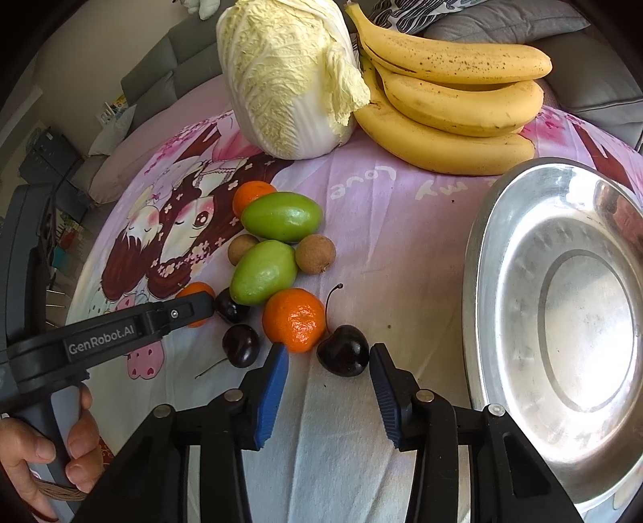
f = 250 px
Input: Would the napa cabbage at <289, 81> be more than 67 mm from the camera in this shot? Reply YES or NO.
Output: YES.
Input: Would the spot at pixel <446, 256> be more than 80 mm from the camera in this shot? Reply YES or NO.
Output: YES.
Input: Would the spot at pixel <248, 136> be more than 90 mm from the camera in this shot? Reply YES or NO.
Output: YES.
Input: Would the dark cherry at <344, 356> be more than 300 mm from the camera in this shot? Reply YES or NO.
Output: NO.
